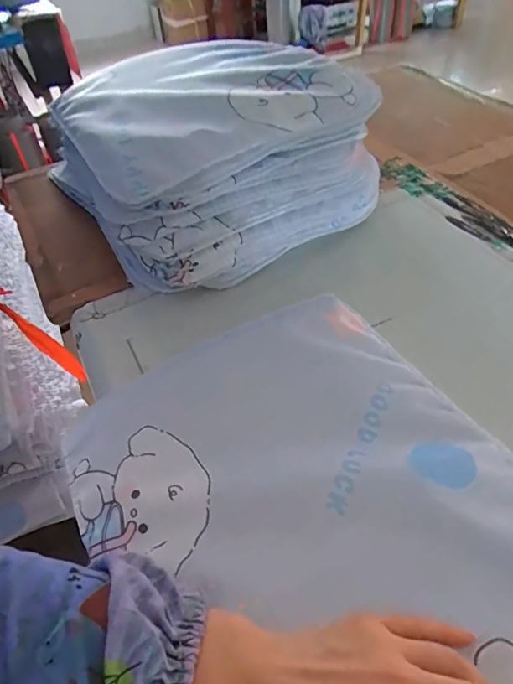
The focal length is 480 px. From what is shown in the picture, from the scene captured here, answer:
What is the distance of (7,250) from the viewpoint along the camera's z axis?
96.1 cm

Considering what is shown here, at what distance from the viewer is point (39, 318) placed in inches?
41.30

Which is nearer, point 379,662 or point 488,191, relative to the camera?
point 379,662

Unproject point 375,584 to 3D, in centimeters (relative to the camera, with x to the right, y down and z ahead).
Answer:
(8.5, 17.5, 34.5)

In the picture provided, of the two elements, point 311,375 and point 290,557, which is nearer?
point 290,557

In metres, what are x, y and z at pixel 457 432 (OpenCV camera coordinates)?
(0.173, 0.078, 0.413)

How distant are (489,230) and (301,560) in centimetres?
48.1

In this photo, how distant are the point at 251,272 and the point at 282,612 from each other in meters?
0.374

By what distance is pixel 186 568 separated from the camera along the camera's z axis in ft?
1.175

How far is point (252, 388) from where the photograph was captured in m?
0.467

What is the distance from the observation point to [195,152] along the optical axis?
0.490m

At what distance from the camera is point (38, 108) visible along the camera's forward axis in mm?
2019

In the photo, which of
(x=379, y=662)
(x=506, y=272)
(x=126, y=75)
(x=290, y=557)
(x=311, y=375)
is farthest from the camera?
(x=126, y=75)

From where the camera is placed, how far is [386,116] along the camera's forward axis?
3.287 feet

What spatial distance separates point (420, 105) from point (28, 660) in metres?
1.053

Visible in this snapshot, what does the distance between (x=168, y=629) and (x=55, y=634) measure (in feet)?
0.217

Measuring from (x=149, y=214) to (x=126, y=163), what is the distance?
2.22 inches

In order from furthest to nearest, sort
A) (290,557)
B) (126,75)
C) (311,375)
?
(126,75)
(311,375)
(290,557)

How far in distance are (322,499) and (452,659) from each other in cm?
13.3

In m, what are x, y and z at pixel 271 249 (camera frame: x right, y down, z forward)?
(0.018, -0.113, 0.585)

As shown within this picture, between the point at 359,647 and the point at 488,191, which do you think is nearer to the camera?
the point at 359,647

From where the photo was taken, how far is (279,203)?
558 millimetres

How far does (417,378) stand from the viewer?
0.456 metres
